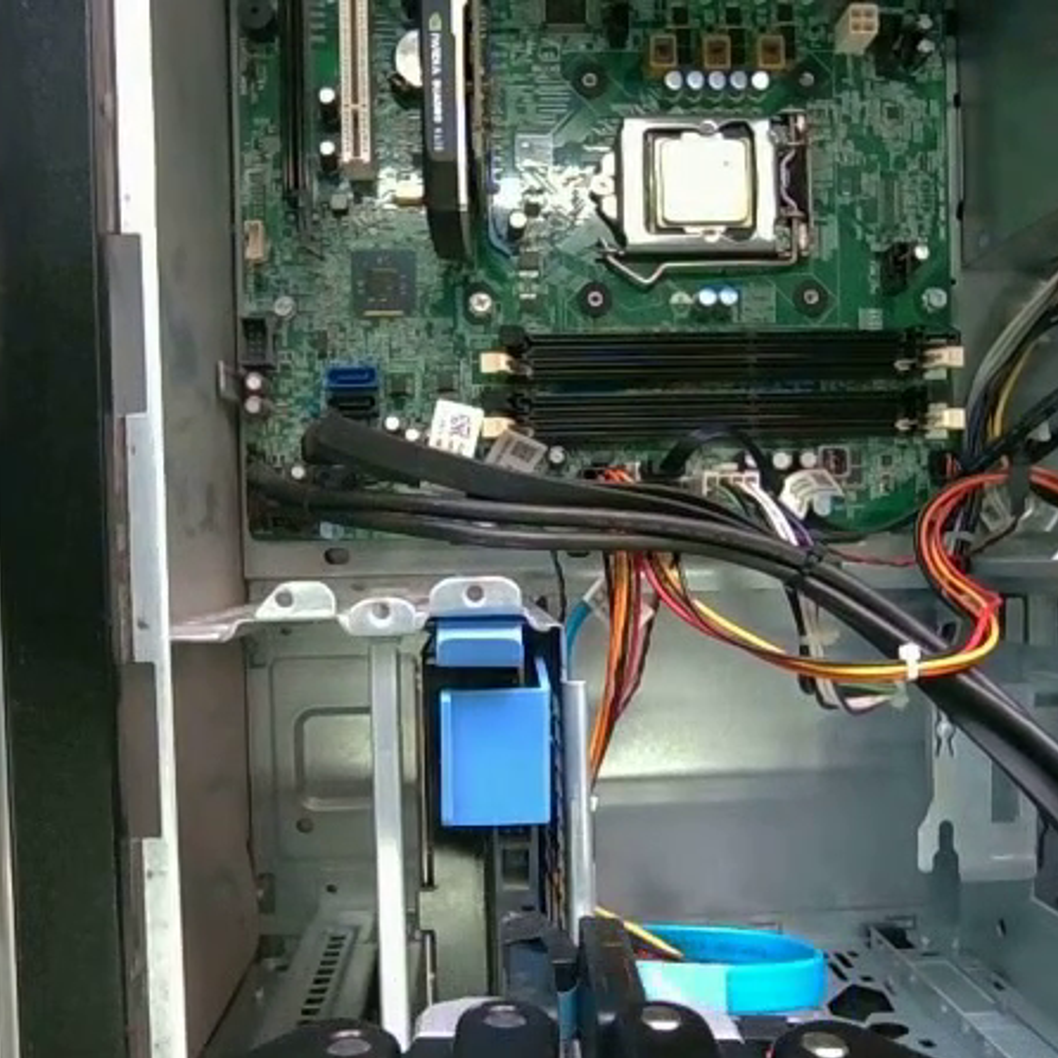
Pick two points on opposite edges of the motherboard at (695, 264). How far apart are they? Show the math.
Physical span ~ 24.3 cm
Opposite edges: (243, 264), (952, 264)
Span in the image = 952 - 243 = 709 px
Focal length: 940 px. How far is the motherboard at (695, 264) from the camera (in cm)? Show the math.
Depth = focal length * physical span / span in the image = 940 * 24.3 / 709 = 32.2 cm
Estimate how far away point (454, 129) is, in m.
0.25
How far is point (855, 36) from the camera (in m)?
0.32
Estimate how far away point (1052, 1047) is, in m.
0.27
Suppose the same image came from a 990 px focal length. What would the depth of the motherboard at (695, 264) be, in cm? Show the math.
Depth = focal length * physical span / span in the image = 990 * 24.3 / 709 = 33.9 cm
